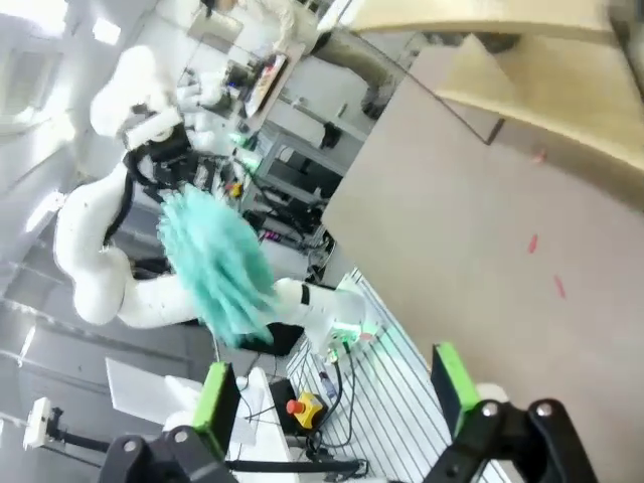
How far apart are point x=93, y=19 and point x=321, y=177 in real space, point to point in meters? Round it.

2.9 metres

How far apart are point x=87, y=300 and point x=17, y=201 in real space, point to point in meters? Round it.

3.4 metres

How far apart are point x=343, y=379 and point x=423, y=274 in real space, point to point in meters? Round it.

0.4 metres

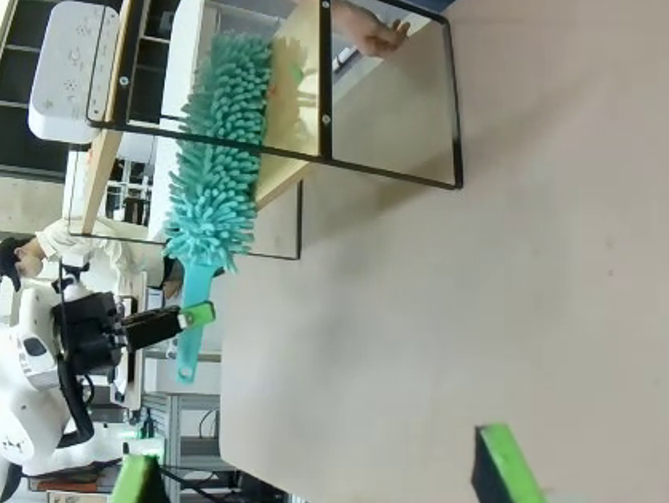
How far apart are point x=534, y=114 and the shelf at x=316, y=58 in real space, point to point in meters? Round it.

0.2 metres

How far apart are point x=390, y=163 and point x=179, y=253 in real space, point to point in meters? Round it.

0.3 metres

How far apart are point x=259, y=323 and point x=277, y=138 in real space, point to point in meters? Round it.

0.5 metres

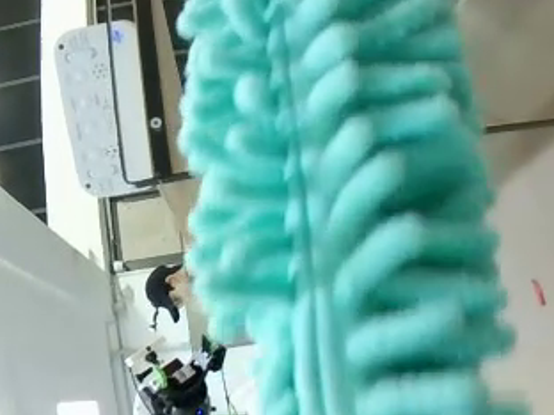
How far apart are point x=36, y=34 and point x=306, y=80 in real space, point to point in meters? Round it.

6.5 metres

How far apart are the duster at x=331, y=213 and point x=515, y=185 in real space, point to point in meters? Round it.

0.6 metres

How far apart are point x=29, y=234 and point x=405, y=263 in real space, point to point in meters? Round it.

4.6 metres

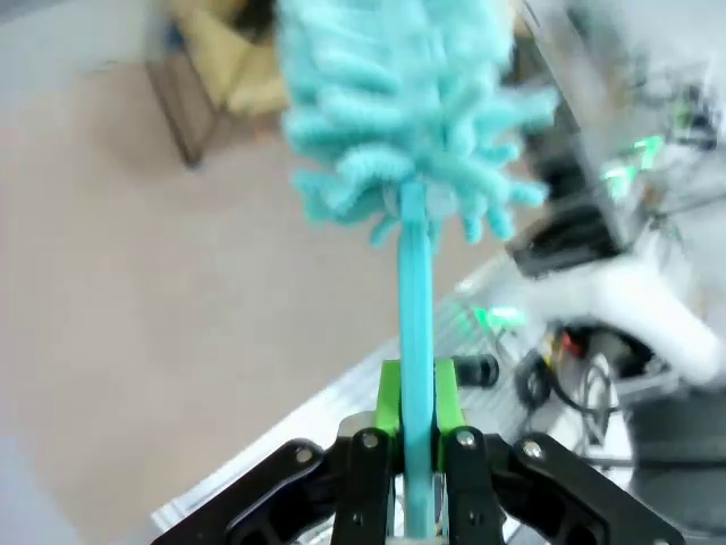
How far apart are the turquoise fluffy duster at x=397, y=114 and point x=237, y=427 in real space, point to point in meters? Round it.

0.5 metres

How far apart are point x=455, y=78 and point x=513, y=299 in real space, point to point in meters? Round it.

0.9 metres

How far apart are point x=712, y=254 and point x=212, y=262 in real space, point to point in meters? Round it.

3.8 metres

